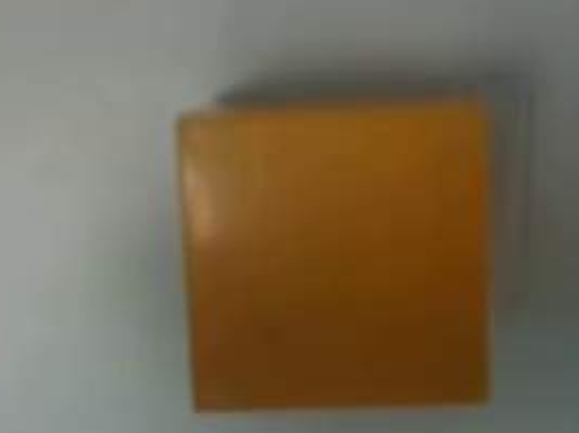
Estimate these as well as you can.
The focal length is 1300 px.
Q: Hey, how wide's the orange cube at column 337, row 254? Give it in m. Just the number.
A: 0.040
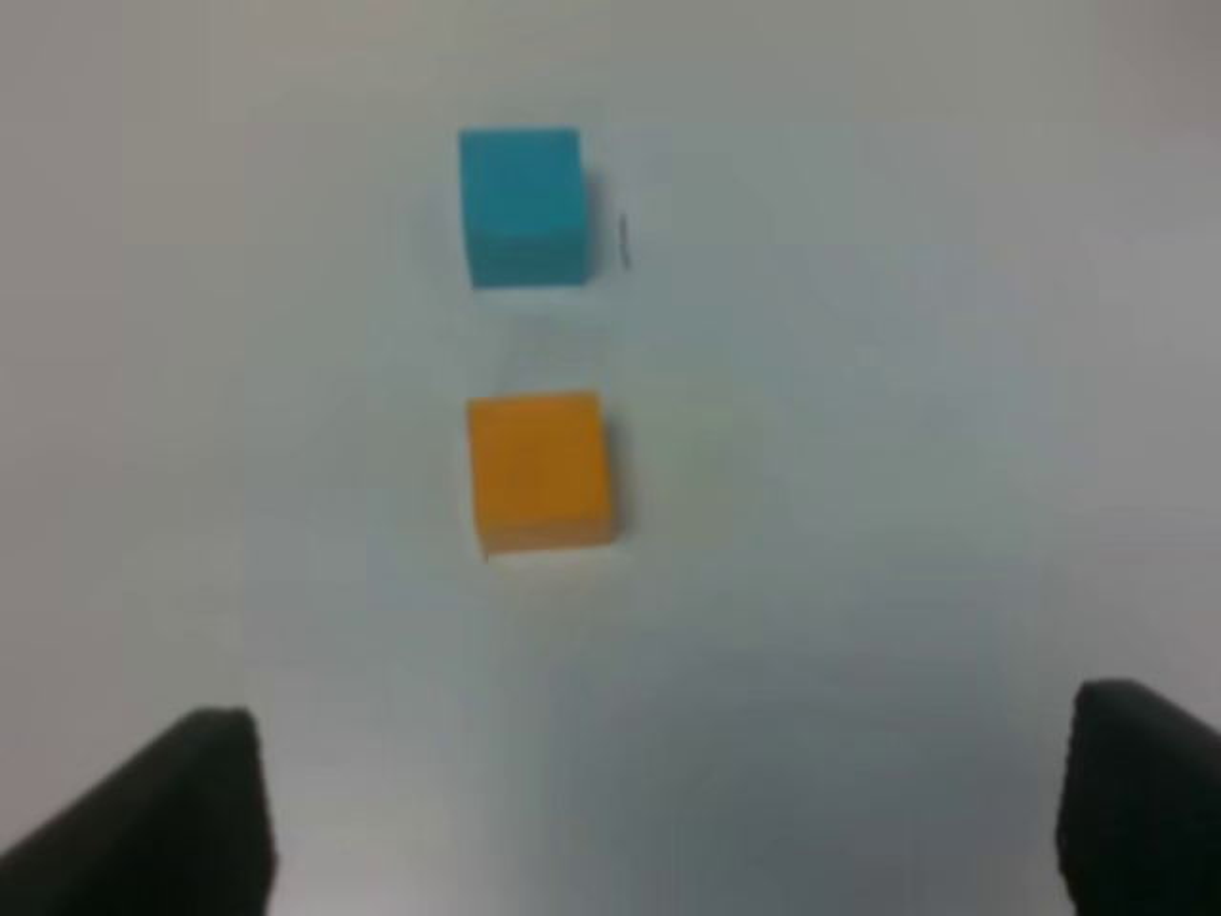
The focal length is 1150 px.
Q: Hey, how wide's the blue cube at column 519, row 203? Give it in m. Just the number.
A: 0.040
